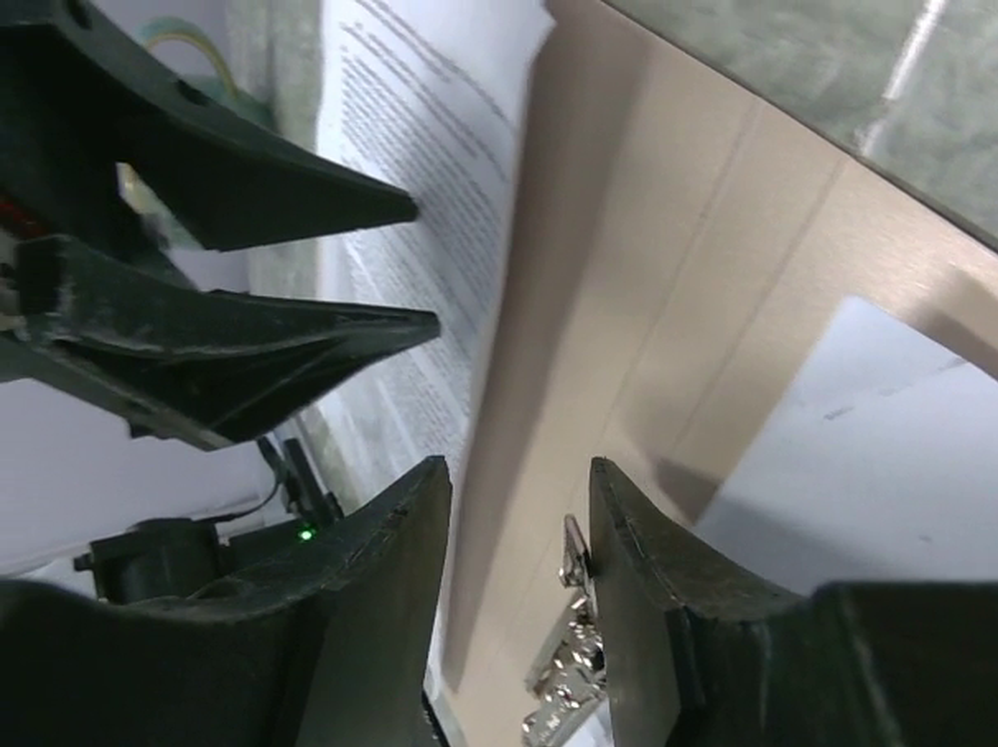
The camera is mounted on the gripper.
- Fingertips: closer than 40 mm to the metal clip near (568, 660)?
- no
